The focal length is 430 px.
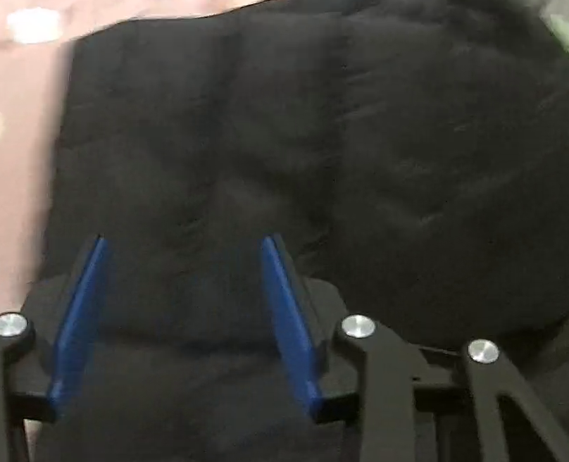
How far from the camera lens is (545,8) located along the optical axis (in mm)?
1152

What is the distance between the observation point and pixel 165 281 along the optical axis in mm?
205

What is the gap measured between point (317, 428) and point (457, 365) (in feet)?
0.40

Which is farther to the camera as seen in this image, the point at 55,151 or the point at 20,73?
the point at 20,73

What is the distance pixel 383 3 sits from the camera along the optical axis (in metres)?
0.21

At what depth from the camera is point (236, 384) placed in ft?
0.62

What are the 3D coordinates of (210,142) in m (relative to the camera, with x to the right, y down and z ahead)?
(-0.036, -0.043, 0.205)

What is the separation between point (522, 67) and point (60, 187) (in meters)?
0.27

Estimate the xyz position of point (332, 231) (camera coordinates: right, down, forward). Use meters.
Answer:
(0.023, 0.001, 0.209)

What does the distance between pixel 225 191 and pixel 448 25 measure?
0.15 meters

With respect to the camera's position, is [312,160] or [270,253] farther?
[312,160]

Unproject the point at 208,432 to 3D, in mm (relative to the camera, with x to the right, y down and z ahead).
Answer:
(-27, 88, 170)

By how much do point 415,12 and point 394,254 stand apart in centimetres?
12.5

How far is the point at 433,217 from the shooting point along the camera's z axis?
208mm

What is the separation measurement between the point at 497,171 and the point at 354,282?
0.09 m

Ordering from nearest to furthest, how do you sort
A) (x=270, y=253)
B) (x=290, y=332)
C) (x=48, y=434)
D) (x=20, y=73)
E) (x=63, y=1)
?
(x=290, y=332) < (x=270, y=253) < (x=48, y=434) < (x=20, y=73) < (x=63, y=1)

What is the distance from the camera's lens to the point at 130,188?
0.19 metres

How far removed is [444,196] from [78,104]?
0.627ft

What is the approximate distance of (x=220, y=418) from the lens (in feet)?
0.58

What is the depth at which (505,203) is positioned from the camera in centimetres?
21.1

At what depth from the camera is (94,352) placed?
0.17m

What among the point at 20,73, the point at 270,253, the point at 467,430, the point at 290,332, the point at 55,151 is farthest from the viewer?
the point at 20,73

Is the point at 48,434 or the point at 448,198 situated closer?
the point at 48,434
